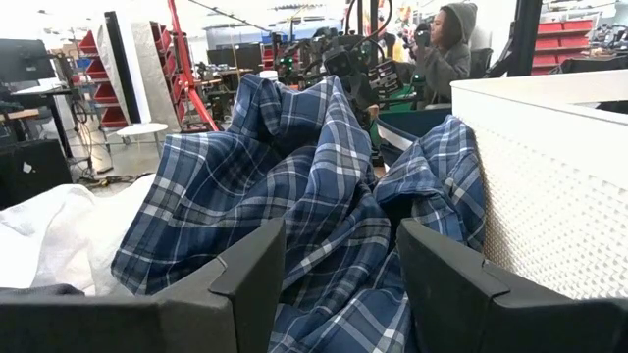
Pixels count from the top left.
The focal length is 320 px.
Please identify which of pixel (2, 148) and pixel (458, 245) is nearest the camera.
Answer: pixel (458, 245)
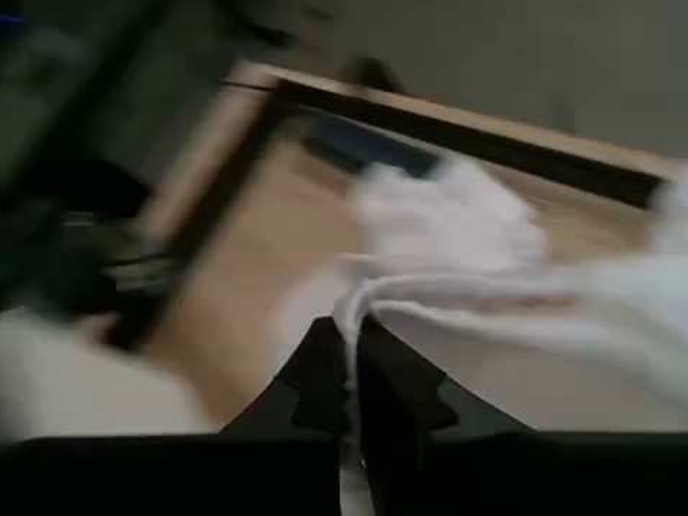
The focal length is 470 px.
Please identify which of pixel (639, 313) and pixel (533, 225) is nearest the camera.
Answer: pixel (639, 313)
